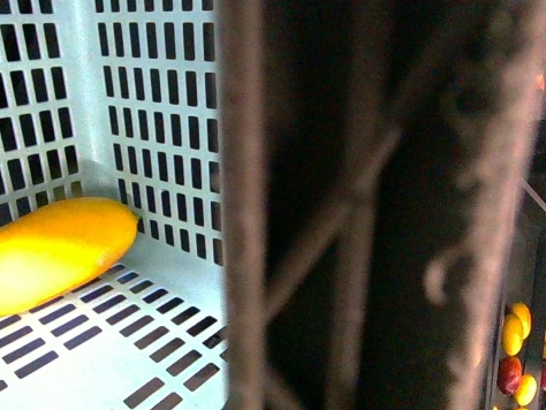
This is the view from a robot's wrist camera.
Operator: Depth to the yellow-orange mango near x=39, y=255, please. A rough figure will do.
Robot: About 263 millimeters.
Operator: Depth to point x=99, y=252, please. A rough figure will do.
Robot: About 287 millimeters.
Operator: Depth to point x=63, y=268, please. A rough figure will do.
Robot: About 271 millimeters.
